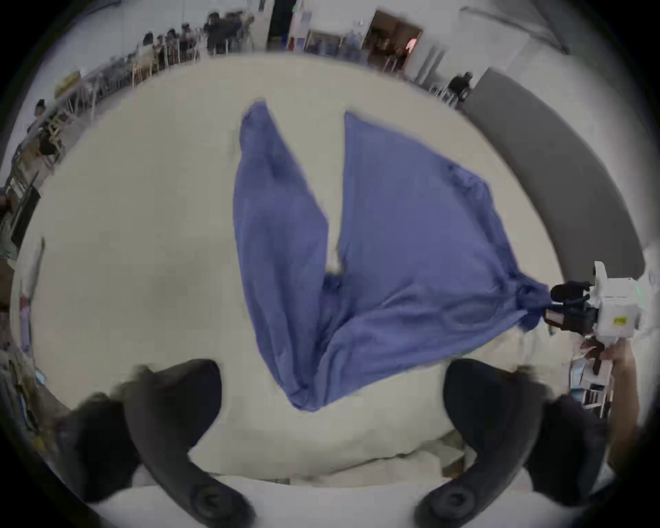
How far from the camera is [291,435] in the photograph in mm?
131

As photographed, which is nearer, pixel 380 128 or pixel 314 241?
pixel 314 241

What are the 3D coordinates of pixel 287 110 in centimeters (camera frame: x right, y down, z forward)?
(-8.3, -29.7, 29.3)

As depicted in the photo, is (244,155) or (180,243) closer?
(180,243)

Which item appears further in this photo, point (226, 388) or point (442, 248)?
point (442, 248)

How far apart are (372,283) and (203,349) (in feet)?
0.58

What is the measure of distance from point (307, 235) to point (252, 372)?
5.68 inches

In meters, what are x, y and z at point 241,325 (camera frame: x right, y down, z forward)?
(-0.080, 0.055, 0.159)

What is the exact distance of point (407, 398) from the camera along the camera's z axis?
16.6cm

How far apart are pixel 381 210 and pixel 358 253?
76 mm

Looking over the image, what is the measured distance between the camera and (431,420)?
0.16m

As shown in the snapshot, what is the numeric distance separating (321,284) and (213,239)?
122mm

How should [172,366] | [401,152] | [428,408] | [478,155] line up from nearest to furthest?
[172,366]
[428,408]
[401,152]
[478,155]

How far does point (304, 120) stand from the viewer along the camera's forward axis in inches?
11.33

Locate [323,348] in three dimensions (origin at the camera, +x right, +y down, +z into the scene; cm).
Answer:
(-0.6, 7.5, 16.5)

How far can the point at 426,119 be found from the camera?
0.46 m

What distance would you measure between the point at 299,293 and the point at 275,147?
211 millimetres

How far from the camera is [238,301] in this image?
0.17 meters

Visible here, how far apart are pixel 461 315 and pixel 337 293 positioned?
0.561 feet

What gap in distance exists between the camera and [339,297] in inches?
7.32

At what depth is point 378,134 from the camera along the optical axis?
0.31 metres

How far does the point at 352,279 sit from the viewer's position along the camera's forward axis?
197 millimetres

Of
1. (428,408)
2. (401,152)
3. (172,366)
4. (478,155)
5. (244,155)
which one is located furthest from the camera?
(478,155)
